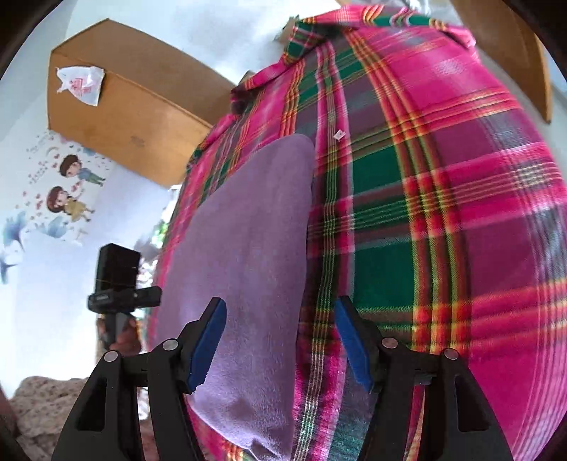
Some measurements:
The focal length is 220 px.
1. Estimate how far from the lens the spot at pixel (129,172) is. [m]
1.388
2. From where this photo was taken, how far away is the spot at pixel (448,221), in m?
0.093
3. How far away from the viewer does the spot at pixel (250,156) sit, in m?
0.319
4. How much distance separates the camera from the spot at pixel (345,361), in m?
0.109
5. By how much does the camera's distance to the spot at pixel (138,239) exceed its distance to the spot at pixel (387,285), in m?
1.282
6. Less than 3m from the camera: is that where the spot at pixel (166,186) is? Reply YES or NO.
YES
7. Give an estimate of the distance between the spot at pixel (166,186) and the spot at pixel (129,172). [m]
0.358
